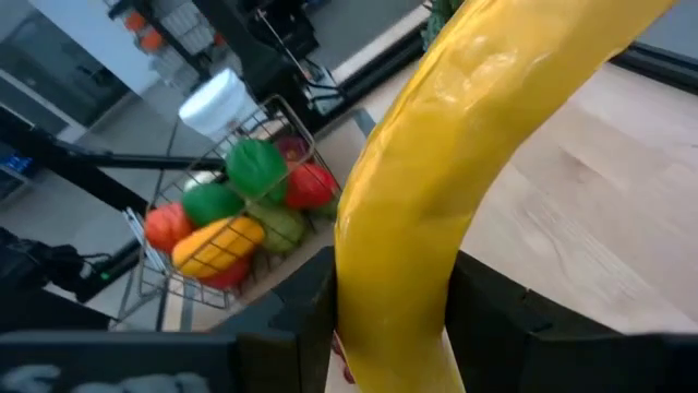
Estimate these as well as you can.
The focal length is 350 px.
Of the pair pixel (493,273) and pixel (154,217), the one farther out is pixel (154,217).
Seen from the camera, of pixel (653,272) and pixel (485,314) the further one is pixel (653,272).
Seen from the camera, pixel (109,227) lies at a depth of 321.3 centimeters.
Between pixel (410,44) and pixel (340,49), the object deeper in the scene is pixel (340,49).
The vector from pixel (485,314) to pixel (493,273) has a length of 1.4 centimeters.
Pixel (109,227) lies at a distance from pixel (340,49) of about 263.3 centimeters.
